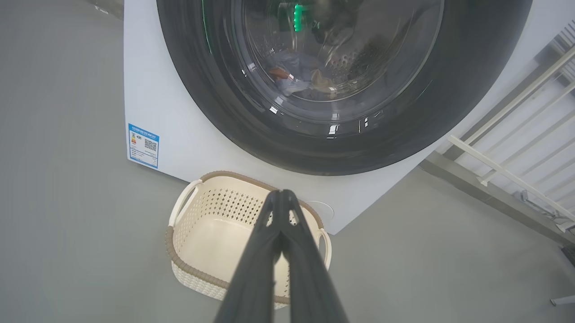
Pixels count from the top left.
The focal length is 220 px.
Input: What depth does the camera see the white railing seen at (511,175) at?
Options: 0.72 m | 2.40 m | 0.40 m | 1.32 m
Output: 1.32 m
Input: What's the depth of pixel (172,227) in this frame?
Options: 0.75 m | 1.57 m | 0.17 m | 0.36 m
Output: 0.36 m
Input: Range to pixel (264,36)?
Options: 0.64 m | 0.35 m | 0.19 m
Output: 0.35 m
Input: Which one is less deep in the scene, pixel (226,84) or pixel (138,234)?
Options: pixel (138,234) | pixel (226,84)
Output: pixel (226,84)
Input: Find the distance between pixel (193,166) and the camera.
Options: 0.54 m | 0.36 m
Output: 0.54 m
